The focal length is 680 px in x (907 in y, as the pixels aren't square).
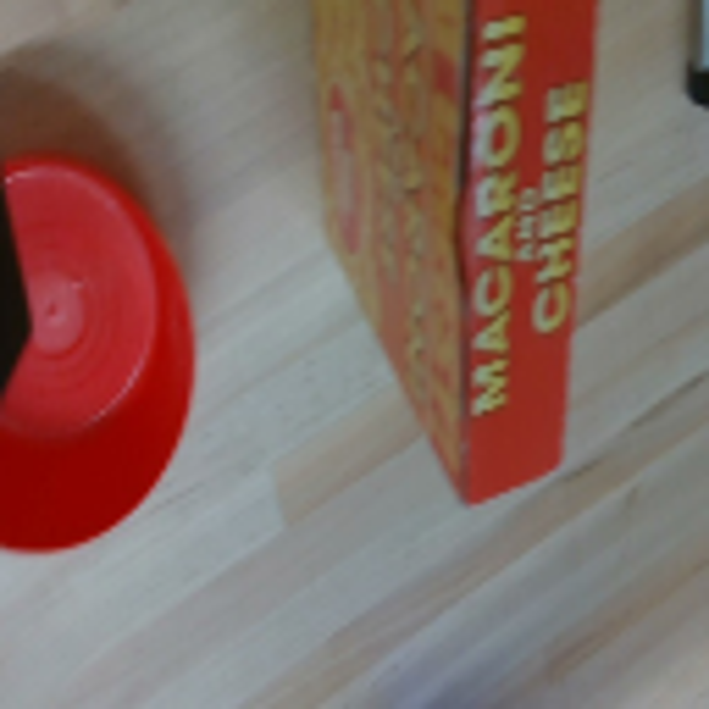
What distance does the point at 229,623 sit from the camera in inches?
16.89

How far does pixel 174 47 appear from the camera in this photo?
12.15 inches

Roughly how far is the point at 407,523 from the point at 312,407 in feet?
0.335

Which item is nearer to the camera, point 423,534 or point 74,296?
point 74,296

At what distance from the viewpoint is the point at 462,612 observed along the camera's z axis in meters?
0.500

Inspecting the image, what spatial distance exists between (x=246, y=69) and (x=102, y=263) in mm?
95

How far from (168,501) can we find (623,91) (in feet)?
1.046

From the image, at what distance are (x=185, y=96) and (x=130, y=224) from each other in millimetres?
51

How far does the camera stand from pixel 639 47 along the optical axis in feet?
1.325

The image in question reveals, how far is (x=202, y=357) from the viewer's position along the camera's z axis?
36.2 cm

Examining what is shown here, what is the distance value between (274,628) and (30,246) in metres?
0.236

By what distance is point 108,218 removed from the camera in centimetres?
31.2

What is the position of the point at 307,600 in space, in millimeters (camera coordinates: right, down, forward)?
(-31, 121, 444)

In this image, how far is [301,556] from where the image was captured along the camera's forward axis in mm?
431

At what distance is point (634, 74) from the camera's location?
0.408 meters

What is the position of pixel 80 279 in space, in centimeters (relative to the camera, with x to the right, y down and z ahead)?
(-12.7, -2.5, 31.8)

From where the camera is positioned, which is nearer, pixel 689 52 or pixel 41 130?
pixel 41 130

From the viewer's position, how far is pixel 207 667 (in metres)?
0.435

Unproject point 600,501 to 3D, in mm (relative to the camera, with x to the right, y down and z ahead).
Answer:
(183, 83, 514)

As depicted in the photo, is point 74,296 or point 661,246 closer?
point 74,296

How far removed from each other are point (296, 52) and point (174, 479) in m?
0.183
